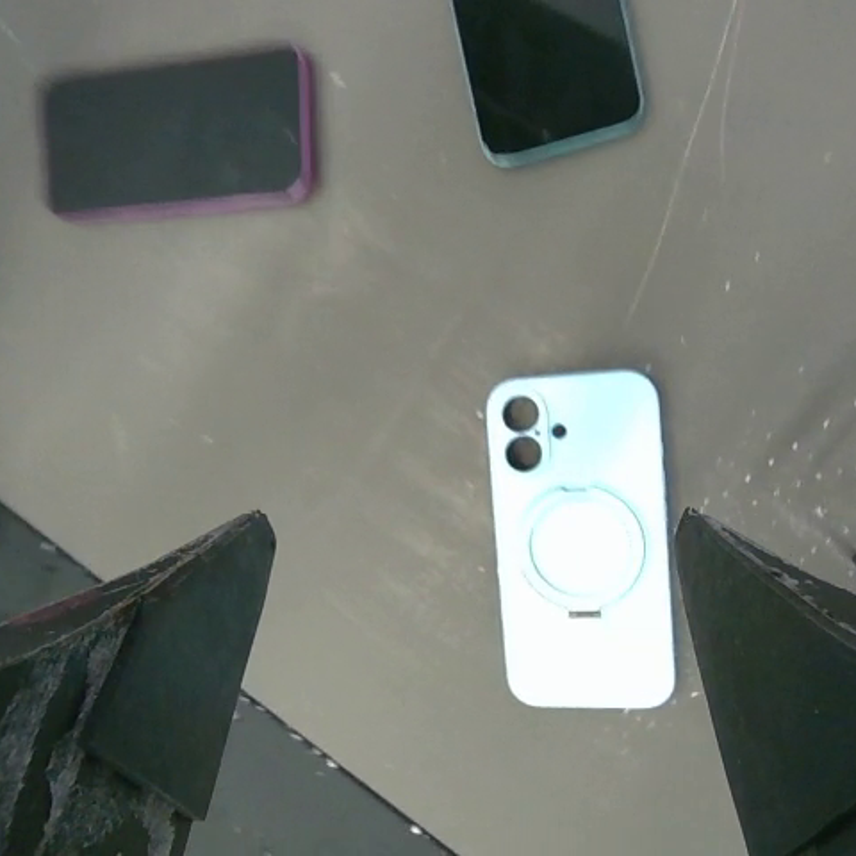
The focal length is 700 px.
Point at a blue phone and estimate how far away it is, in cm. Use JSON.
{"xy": [551, 63], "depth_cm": 29.8}
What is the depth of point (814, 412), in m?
0.296
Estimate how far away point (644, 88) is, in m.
0.298
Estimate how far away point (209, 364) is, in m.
0.350
